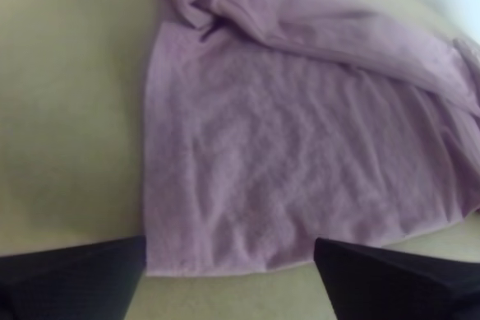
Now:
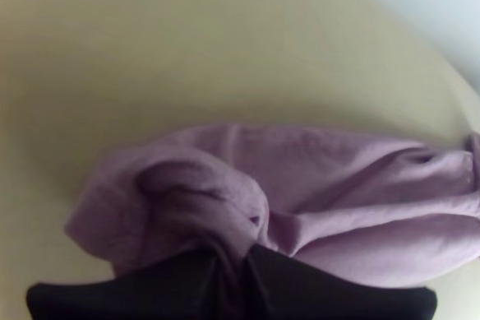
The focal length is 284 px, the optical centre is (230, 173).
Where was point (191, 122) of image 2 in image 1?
[144, 23]
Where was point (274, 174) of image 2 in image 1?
[223, 41]
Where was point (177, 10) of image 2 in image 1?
out of view
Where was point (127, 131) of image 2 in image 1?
[91, 36]
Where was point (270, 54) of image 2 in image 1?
out of view
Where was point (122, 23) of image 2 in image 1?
out of view
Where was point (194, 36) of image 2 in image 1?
out of view
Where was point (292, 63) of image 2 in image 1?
out of view
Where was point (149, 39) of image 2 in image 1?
out of view
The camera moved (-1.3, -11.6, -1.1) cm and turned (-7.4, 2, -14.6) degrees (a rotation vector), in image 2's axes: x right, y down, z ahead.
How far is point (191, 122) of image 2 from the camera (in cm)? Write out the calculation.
Match in image 1: (144, 23)
Lens distortion: too large to triangulate
Estimated depth ≈ 17.7 cm
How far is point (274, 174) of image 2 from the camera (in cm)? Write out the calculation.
Match in image 1: (223, 41)
Lens distortion: too large to triangulate
Estimated depth ≈ 18.3 cm
